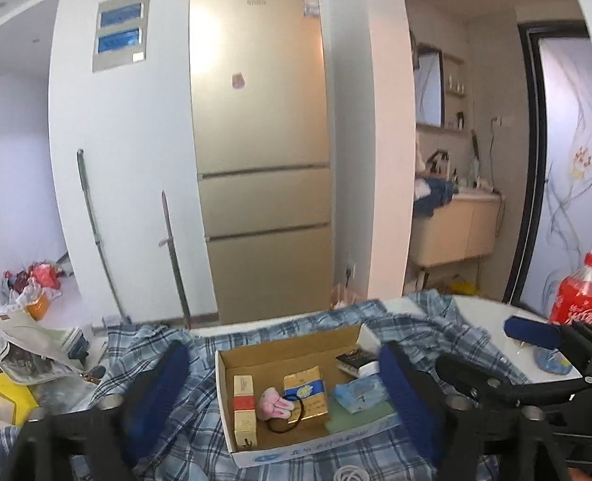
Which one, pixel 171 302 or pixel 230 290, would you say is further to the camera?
pixel 171 302

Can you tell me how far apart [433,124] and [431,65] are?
1.583 feet

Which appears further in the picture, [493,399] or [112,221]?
[112,221]

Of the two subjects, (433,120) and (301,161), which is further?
(433,120)

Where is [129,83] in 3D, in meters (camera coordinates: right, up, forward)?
(-0.872, 0.870, 1.187)

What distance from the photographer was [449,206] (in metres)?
1.401

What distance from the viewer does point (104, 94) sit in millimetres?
1159

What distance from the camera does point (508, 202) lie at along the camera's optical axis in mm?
1621

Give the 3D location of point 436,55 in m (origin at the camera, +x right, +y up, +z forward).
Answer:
(1.001, 1.341, 1.560)

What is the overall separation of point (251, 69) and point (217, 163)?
383 mm

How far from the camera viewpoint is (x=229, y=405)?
0.327 m

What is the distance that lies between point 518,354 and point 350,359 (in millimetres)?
332

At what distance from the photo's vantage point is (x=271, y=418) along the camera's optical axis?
0.994ft

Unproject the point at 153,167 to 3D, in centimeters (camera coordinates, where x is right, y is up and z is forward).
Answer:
(-75.9, 40.8, 137.5)

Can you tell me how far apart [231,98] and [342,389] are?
0.981 metres

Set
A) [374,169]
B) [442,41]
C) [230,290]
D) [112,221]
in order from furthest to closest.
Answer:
[442,41] → [112,221] → [374,169] → [230,290]

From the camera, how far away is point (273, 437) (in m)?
0.283

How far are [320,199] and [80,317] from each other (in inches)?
77.70

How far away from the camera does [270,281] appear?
47.15 inches

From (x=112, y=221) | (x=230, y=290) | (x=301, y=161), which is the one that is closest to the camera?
(x=301, y=161)

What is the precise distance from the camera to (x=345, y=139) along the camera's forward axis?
150.0 cm

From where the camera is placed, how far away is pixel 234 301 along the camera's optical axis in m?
1.188

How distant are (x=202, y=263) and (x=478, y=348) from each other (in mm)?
1508
